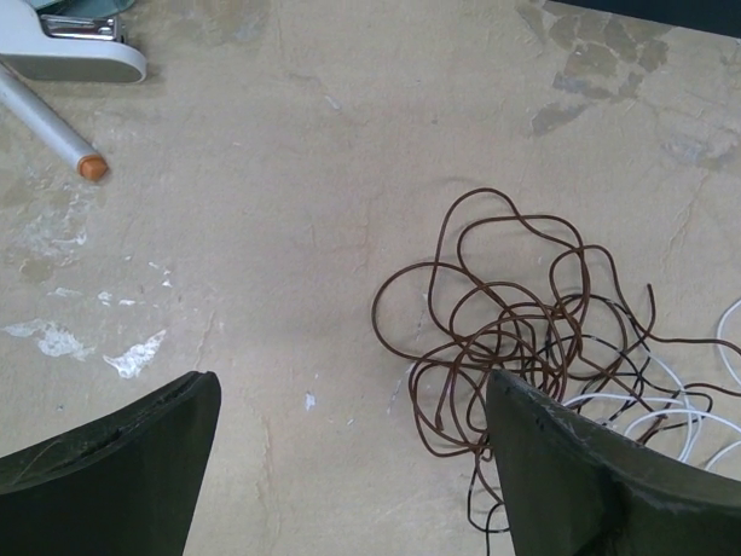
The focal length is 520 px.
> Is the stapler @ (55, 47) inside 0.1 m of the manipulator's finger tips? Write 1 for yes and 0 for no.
0
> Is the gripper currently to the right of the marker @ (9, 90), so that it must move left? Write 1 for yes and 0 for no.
1
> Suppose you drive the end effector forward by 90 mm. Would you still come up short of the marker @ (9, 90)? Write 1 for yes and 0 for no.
1
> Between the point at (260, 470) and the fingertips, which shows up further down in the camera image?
the point at (260, 470)
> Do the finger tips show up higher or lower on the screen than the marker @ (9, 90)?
lower
